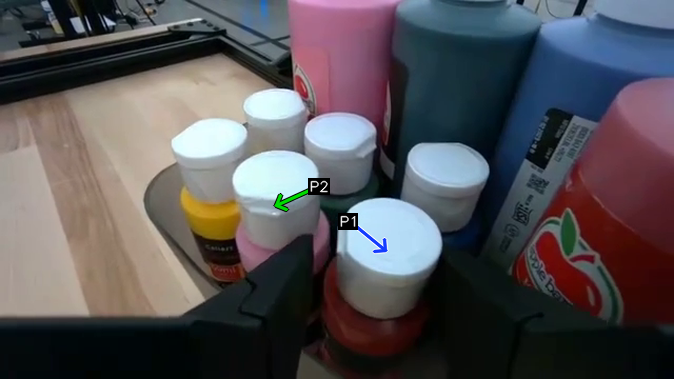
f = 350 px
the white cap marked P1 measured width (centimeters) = 3
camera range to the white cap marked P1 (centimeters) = 9
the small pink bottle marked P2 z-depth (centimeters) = 10
